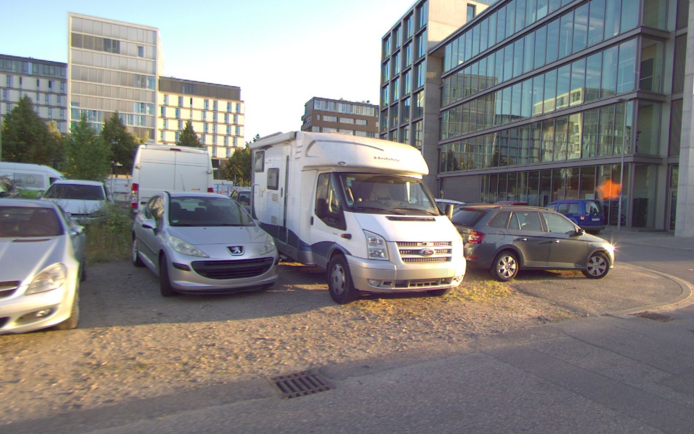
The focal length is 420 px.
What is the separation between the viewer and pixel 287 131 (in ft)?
24.7

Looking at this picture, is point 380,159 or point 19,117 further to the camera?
point 19,117

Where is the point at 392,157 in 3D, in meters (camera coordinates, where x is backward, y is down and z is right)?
(-6.82, -0.94, 0.75)

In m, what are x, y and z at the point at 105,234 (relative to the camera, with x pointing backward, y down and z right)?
(-9.94, 0.38, -5.59)

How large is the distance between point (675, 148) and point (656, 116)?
4638 millimetres

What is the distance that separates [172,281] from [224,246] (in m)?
0.80

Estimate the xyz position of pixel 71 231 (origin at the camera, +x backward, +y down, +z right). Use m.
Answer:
(-5.66, 0.18, -3.62)

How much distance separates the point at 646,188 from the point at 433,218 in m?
24.4

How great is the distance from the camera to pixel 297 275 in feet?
25.5

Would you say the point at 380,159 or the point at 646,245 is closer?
the point at 380,159

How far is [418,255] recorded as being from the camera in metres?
5.76

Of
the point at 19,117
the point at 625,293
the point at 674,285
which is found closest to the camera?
the point at 625,293

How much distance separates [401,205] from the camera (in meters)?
6.25

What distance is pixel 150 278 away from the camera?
702 cm

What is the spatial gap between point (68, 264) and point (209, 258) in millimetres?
1764

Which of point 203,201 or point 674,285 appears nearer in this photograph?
point 203,201

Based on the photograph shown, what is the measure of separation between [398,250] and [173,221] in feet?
11.4

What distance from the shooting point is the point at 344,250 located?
595 centimetres

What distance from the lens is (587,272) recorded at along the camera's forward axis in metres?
8.96

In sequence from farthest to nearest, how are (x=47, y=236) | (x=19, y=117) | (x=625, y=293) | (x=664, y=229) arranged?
(x=19, y=117) → (x=664, y=229) → (x=625, y=293) → (x=47, y=236)

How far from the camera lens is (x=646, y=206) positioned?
2397 centimetres

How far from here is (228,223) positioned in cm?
655

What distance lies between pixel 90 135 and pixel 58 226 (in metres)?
35.9
